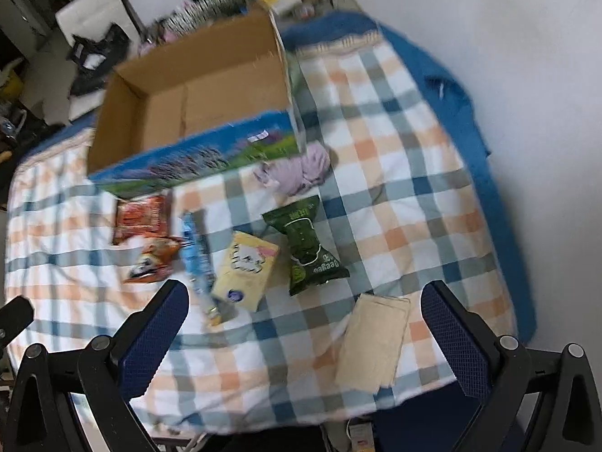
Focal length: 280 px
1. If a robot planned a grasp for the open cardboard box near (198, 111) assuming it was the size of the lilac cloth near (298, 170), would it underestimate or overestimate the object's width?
underestimate
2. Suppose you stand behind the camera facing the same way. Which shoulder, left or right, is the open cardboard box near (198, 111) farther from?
right
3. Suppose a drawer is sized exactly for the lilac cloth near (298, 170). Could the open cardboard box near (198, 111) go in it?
no
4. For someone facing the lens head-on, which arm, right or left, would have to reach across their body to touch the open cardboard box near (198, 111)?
left
